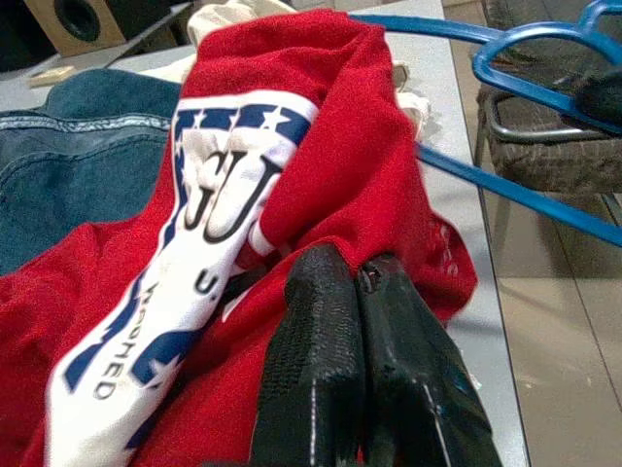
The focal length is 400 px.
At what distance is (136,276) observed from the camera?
0.161 m

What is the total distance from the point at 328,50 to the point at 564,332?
3.409ft

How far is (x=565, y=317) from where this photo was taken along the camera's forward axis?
96.1 cm

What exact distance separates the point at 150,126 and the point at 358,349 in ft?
1.201

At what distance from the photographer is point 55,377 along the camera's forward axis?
0.134m

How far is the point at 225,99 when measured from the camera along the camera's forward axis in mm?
153

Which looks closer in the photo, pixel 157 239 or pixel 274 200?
pixel 274 200

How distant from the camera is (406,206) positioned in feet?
0.333

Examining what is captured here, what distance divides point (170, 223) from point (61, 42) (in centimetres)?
113.1

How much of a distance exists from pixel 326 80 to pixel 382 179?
0.055m

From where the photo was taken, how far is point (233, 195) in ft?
0.417

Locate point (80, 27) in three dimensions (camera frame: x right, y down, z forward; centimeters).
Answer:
(-58.1, -52.6, 96.4)

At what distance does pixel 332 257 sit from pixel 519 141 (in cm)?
88.6

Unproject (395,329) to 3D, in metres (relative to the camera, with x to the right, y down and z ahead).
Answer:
(0.013, 0.015, 0.064)

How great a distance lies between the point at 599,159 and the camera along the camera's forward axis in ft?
2.574

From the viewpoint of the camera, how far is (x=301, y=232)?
0.114 m

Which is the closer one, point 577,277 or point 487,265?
point 487,265

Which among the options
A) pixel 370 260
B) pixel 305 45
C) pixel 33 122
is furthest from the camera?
pixel 33 122

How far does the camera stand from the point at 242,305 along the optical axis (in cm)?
12.0

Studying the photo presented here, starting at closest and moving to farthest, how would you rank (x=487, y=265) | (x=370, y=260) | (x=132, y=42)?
1. (x=370, y=260)
2. (x=487, y=265)
3. (x=132, y=42)

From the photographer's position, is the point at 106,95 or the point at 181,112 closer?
the point at 181,112

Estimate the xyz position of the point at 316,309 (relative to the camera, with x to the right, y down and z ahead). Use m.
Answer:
(0.000, 0.012, 0.069)

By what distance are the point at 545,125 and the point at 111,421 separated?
95.9 centimetres
